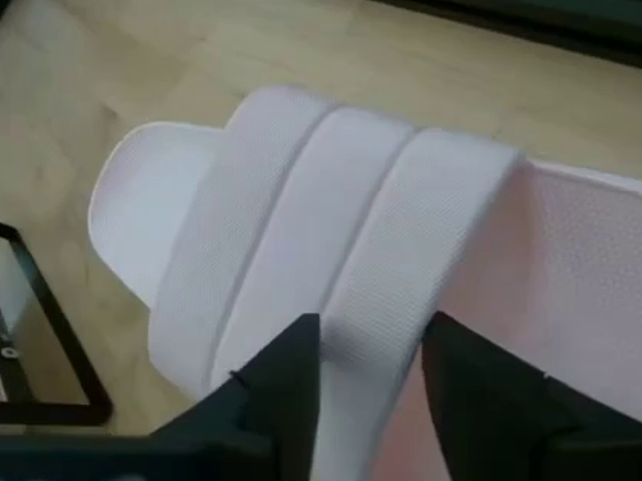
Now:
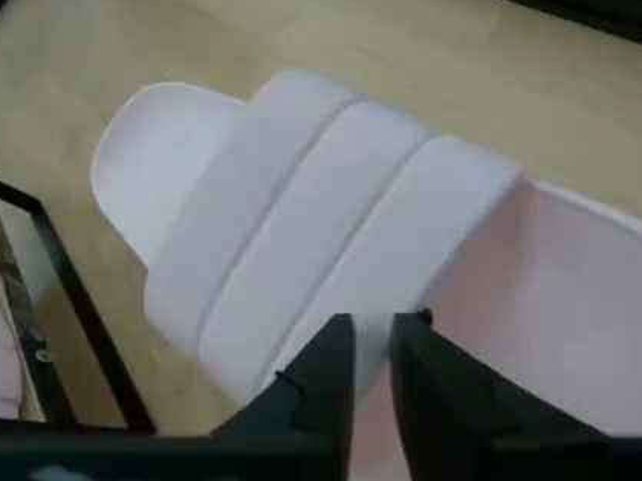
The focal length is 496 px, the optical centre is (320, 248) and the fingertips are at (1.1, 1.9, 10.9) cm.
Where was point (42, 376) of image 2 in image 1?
[7, 370]
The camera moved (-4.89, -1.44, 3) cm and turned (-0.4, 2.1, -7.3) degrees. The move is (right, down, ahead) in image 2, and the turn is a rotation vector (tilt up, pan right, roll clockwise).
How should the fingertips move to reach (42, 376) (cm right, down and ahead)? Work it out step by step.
Match in image 1: (7, 370)
Lens distortion: small
With the camera's turn undone = (7, 370) rotated by (0.4, -2.1, 7.3) degrees = (-32, 326)
Parallax in x = -32 - 42 = -74 px
Pixels from centre = -32 - 320 = -352 px
Depth = (focal length · move right - pixels from centre · move ahead) / parallax = (496 · (-4.89) - (-352) · 3) / (-74) = (-2425.44 - (-1056)) / (-74) = -1369.44 / (-74) = 18.5 cm
Right of the camera = (x - centre x) · depth / focal length = (42 - 320) · 18.5 / 496 = -10.4 cm
Down from the camera = (y - centre y) · depth / focal length = (376 - 248) · 18.5 / 496 = 4.8 cm
From the fingertips = (right, down, depth) - fingertips = (-10.4, 4.8, 18.5) - (1.1, 1.9, 10.9) = (-11.5, 2.9, 7.6) cm
Between the fingers? no
